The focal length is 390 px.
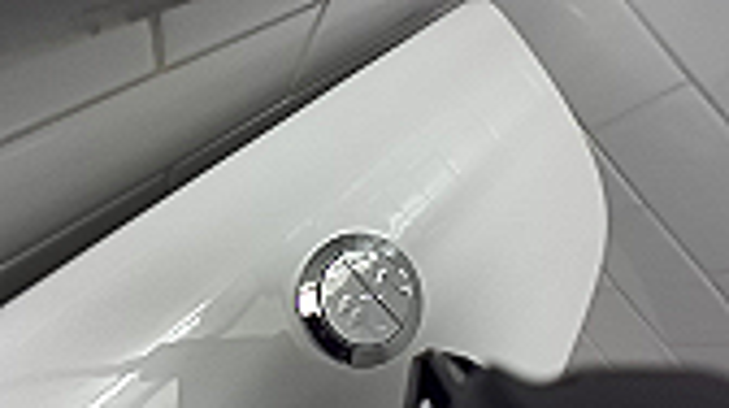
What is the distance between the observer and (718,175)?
290mm

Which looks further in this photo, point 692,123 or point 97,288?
point 692,123

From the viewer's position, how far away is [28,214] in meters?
0.156

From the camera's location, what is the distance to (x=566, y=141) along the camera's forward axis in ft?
0.957

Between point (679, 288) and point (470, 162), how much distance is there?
261 mm

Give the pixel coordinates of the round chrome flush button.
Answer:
(357, 297)

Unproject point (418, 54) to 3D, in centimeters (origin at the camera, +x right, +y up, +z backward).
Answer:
(4.0, 10.7, -26.1)

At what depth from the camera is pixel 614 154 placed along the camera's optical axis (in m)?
0.334

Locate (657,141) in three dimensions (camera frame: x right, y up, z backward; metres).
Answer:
(0.237, 0.058, -0.306)

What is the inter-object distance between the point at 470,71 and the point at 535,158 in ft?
0.251

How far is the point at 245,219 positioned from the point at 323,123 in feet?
0.232

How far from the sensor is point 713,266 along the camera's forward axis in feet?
1.061

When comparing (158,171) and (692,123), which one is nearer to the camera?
(158,171)

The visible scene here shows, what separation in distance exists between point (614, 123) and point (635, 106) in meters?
0.021

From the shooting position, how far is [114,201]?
19.3 centimetres

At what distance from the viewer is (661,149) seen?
1.009ft

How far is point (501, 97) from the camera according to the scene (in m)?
0.277

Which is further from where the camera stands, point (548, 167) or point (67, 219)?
point (548, 167)
